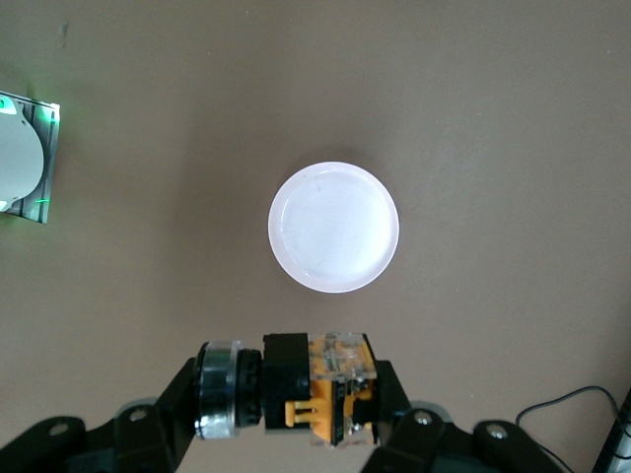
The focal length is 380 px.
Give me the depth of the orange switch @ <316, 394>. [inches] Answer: It's about 5.2 in away.
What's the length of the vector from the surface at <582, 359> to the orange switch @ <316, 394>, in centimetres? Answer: I'd say 54.7 cm.
